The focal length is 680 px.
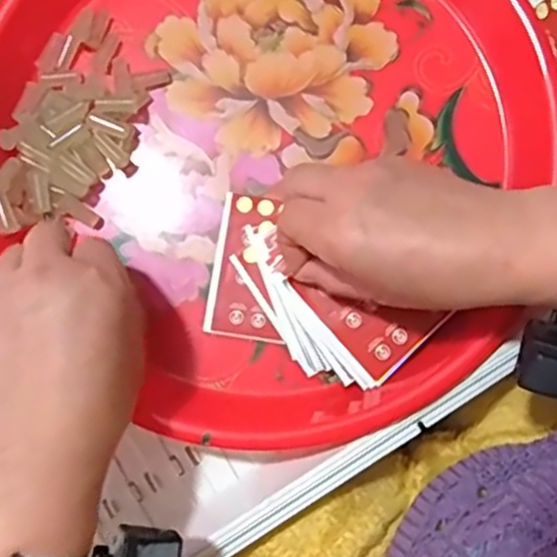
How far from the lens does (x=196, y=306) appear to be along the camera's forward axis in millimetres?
399

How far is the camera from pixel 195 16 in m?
0.415

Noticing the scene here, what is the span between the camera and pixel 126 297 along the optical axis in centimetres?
31.9

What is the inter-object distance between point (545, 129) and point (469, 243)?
0.419 ft

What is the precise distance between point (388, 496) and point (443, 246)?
0.171 meters

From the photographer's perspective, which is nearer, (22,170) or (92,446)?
(92,446)

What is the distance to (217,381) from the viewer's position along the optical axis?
0.393m

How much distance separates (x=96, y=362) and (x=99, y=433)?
1.16 inches

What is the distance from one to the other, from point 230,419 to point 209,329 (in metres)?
0.051

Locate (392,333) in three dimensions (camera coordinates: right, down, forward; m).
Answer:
(0.062, 0.029, 0.376)

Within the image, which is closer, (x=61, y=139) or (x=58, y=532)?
(x=58, y=532)

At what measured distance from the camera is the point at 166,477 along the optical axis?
39.8 centimetres

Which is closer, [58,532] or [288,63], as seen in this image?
[58,532]

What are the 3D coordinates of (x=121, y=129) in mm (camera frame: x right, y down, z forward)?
(-92, -87, 396)

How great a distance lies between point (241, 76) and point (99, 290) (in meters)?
0.172

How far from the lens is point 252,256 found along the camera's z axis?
40.0 centimetres

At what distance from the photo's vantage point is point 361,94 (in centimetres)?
40.7

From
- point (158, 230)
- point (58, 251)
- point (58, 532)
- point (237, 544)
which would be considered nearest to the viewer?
point (58, 532)

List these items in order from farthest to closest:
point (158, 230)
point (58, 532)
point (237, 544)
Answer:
point (158, 230)
point (237, 544)
point (58, 532)

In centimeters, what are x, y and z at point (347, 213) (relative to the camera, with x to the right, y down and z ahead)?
(3.1, -3.0, 31.0)

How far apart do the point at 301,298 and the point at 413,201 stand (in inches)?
3.97

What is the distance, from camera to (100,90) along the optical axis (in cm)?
40.3

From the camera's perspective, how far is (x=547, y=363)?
0.299 metres
